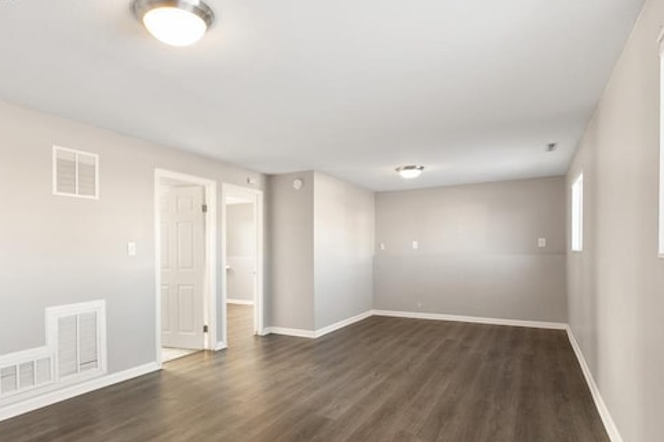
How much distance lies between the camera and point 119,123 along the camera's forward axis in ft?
11.4

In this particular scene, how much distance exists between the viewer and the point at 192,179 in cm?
467

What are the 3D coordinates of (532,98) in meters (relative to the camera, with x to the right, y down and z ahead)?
(1.49, -0.92, 3.26)

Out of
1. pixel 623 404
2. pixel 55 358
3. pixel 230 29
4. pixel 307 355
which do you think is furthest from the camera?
pixel 307 355

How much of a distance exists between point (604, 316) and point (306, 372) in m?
2.60

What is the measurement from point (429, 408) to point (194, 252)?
3332 millimetres

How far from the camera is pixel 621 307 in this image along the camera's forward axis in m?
2.57

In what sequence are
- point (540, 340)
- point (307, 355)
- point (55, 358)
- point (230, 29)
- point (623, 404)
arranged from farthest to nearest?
point (540, 340)
point (307, 355)
point (55, 358)
point (623, 404)
point (230, 29)

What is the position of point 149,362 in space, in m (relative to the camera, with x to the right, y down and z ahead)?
(-1.94, 1.50, 3.96)

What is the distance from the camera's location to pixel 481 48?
2433mm

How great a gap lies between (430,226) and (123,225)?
5.37 meters

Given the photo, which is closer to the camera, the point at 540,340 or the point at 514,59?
the point at 514,59

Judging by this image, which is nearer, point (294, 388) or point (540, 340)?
point (294, 388)

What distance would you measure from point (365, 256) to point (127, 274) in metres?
4.67

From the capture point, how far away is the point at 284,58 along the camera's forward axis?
242cm

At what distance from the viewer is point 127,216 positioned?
3.80 metres

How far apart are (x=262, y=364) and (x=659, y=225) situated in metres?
3.67

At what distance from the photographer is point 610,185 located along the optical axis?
2.87 metres

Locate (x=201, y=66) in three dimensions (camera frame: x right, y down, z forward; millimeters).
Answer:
(-816, -950, 2459)

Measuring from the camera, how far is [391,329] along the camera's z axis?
6359 mm

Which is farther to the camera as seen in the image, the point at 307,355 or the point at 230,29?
the point at 307,355

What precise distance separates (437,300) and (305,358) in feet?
11.6

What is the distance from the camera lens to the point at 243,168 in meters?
5.57
